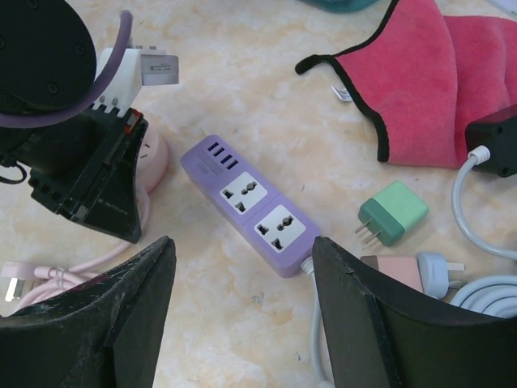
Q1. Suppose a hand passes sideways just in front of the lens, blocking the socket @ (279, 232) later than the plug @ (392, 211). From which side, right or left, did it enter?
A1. right

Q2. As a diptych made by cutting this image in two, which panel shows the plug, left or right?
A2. right

